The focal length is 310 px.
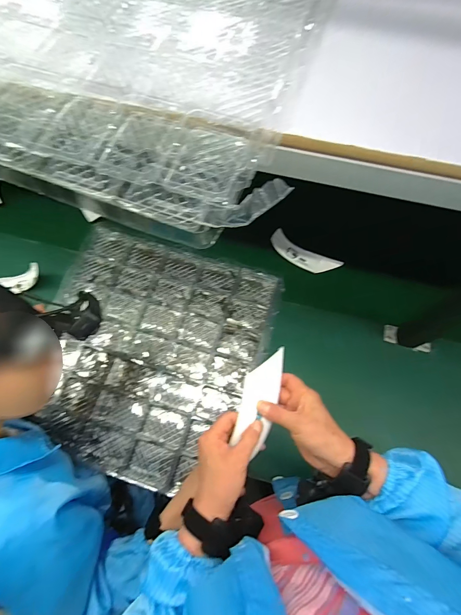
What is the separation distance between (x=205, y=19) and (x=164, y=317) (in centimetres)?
53.0

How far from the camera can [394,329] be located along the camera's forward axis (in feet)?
2.409

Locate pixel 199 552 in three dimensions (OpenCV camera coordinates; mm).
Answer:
(-33, 259, 332)

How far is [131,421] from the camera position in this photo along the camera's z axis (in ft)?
2.146

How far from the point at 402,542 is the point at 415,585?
4.2 centimetres

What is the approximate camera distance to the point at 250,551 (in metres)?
0.290

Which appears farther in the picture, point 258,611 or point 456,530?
point 456,530

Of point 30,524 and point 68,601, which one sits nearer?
point 30,524

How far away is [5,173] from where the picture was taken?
0.320m

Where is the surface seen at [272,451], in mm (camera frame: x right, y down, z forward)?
(90, 305, 665)

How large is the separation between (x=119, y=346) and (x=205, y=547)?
472mm

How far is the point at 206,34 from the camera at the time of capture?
1.242 feet

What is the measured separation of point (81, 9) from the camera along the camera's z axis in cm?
39.7

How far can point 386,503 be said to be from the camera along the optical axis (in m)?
0.341

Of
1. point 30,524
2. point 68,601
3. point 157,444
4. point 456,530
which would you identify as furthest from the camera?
point 157,444

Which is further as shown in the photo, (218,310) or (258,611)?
(218,310)

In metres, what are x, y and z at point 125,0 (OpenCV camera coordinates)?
(-0.135, -0.394, 0.403)

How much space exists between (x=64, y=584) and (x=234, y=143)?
60.6 cm

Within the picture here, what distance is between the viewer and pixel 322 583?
0.842 ft

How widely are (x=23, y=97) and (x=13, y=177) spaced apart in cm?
9.9

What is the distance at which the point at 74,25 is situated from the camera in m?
0.387

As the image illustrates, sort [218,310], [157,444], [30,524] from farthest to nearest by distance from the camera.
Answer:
[218,310]
[157,444]
[30,524]

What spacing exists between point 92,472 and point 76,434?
0.083 meters
